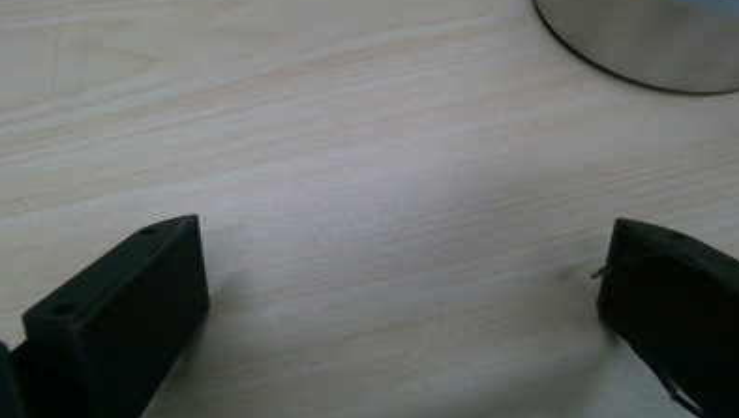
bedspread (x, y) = Can't see any bedspread.
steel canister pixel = <651, 34>
